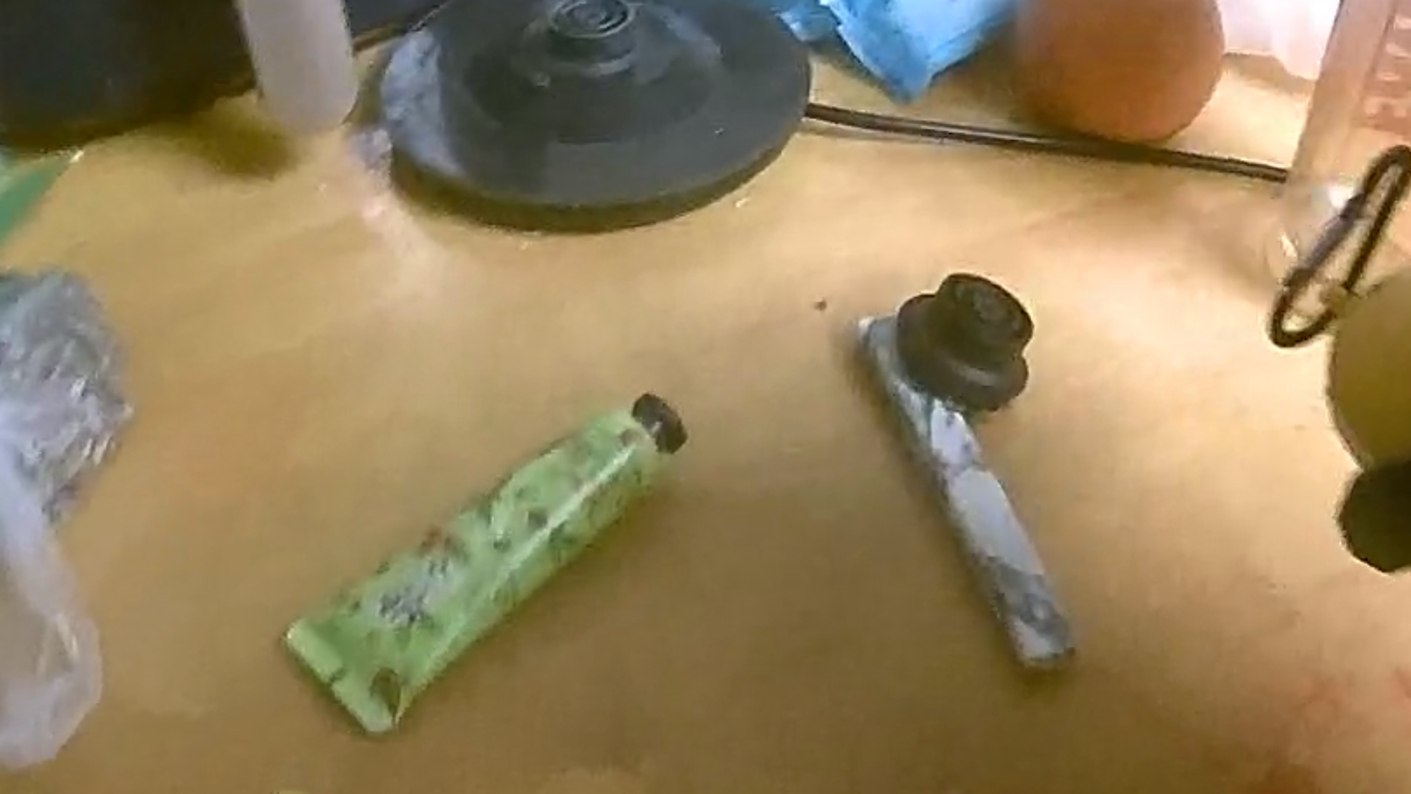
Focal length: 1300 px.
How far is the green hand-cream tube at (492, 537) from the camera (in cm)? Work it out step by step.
Physical size ≈ 11.2 cm
Endpoints: (327, 693), (643, 396)
Size in pixels = √((643 - 327)² + (693 - 396)²) = 434 px
Distance = focal length × physical size / size in pixels = 1300 × 11.2 / 434 = 33.5 cm
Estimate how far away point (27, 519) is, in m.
0.324
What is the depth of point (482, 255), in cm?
40.3
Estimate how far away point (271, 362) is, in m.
0.378
